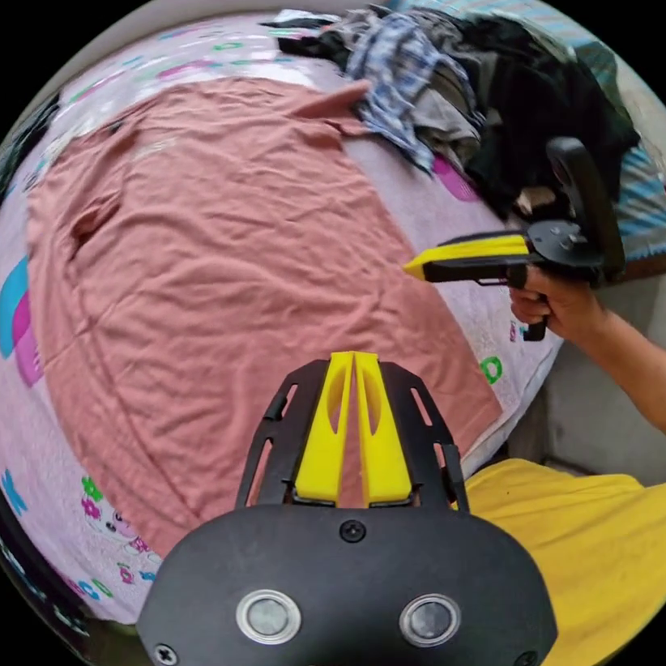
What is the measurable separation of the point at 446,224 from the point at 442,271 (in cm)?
21.9

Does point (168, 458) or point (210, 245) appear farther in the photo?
point (210, 245)

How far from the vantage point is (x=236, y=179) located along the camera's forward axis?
0.215m

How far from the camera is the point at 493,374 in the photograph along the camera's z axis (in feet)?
0.949

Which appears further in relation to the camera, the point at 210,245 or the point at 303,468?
the point at 210,245

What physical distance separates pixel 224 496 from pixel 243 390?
0.330 ft

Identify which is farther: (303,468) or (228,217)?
(228,217)

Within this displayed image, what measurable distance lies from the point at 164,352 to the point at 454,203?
469mm

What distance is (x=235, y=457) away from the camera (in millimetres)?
167

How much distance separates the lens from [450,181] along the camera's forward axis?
1.150ft

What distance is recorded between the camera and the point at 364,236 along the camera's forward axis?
0.259m

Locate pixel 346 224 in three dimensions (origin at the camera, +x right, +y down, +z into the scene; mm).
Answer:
(14, -127, 253)

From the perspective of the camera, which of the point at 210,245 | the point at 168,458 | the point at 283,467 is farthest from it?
the point at 210,245

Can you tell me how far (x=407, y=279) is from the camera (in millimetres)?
269

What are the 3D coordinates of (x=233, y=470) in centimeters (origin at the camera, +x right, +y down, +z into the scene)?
(-8.9, 11.6, 16.3)

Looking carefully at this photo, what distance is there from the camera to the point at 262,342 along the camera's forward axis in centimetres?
19.9

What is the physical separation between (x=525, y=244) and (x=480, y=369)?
0.648ft

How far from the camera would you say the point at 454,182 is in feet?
1.163

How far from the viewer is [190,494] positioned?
0.149m

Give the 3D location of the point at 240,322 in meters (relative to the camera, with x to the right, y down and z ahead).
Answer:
(-0.083, -0.010, 0.195)

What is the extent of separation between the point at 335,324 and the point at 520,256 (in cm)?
17.4

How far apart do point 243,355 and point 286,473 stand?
0.482ft

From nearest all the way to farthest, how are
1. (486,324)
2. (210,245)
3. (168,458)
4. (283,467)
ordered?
(283,467), (168,458), (210,245), (486,324)
